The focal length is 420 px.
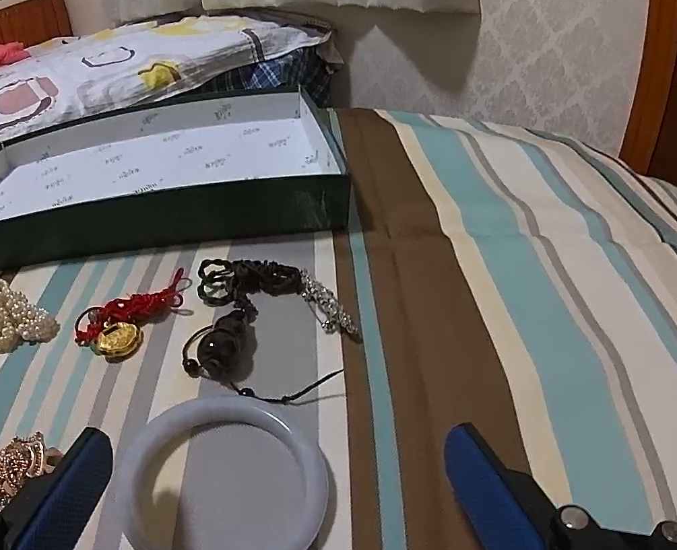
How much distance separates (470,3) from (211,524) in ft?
2.922

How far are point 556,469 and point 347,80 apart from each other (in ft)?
3.382

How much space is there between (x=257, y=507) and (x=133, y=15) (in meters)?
1.663

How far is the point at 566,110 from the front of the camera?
2.211ft

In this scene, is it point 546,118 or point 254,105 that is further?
point 546,118

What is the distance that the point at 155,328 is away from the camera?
17.0 centimetres

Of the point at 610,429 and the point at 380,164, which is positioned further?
the point at 380,164

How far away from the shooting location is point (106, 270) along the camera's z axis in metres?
0.200

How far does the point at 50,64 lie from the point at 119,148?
0.698 m

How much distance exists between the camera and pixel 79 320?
0.162 metres

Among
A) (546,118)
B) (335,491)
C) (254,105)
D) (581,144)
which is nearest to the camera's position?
(335,491)

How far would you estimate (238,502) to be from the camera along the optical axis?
0.114m

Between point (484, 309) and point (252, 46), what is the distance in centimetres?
83.4

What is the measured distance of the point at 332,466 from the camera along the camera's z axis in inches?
4.99

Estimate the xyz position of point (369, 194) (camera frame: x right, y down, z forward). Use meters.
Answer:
(0.021, -0.053, 0.270)

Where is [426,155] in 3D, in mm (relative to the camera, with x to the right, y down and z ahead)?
(74, -99, 326)

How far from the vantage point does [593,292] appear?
8.20 inches

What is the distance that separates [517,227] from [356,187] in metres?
0.111

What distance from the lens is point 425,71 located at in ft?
2.740

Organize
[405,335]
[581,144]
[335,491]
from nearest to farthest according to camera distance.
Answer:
[335,491] < [405,335] < [581,144]

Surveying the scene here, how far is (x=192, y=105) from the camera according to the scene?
35.6 cm

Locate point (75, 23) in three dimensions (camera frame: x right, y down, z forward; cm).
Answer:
(-152.6, -164.9, 182.8)

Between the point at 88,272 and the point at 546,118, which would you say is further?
the point at 546,118
